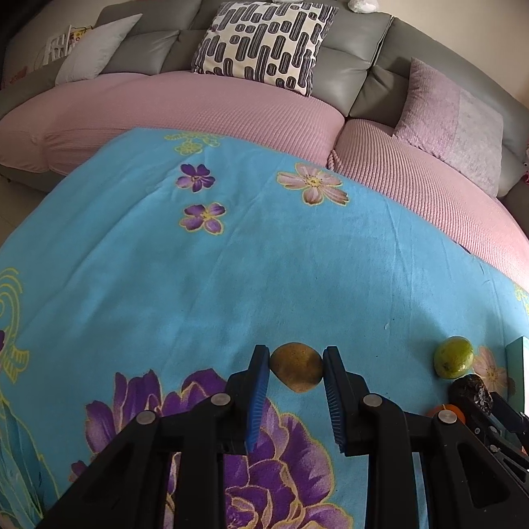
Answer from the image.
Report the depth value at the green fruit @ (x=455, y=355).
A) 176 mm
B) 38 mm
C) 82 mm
A
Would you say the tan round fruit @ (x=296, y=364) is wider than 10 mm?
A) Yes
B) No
A
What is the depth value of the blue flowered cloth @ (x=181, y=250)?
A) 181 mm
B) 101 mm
A
